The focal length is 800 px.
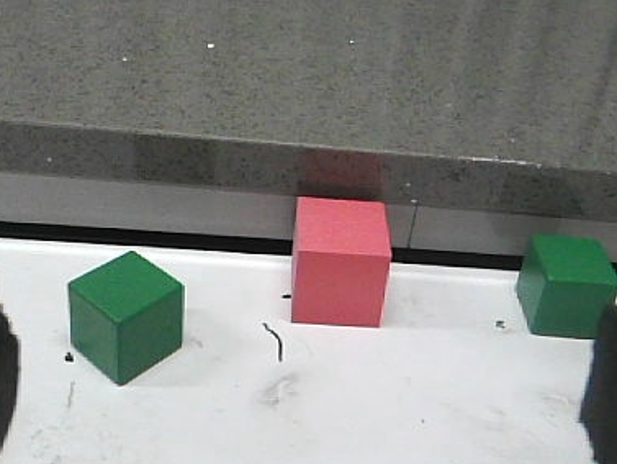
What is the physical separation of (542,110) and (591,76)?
3.98 inches

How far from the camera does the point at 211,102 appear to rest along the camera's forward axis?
0.57 metres

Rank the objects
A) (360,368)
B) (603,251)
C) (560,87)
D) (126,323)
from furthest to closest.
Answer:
(560,87) → (603,251) → (360,368) → (126,323)

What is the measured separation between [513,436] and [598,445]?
389 mm

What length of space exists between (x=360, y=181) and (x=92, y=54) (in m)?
0.24

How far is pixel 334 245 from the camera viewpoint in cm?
50.7

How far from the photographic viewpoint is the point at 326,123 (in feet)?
1.84

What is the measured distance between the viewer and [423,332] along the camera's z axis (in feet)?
1.77

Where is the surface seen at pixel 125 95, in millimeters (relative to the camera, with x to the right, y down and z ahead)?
(-131, -97, 568)

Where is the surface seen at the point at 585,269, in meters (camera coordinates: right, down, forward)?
(0.181, 0.024, 0.529)

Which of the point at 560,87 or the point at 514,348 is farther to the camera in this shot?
the point at 560,87

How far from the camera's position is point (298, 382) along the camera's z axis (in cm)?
49.4

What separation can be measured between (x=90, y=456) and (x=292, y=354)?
134 millimetres

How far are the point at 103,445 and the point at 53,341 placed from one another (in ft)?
0.28

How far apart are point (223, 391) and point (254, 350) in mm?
39

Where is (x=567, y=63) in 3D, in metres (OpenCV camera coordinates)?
(0.230, -0.149, 0.701)

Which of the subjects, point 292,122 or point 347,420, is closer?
point 347,420

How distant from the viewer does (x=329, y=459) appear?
452 millimetres

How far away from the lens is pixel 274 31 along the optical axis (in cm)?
69.4

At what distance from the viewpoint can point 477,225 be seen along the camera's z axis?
580 millimetres

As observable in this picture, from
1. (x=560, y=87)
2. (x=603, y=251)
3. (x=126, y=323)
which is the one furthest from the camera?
(x=560, y=87)

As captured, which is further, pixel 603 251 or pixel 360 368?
pixel 603 251

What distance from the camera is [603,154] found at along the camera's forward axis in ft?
1.85
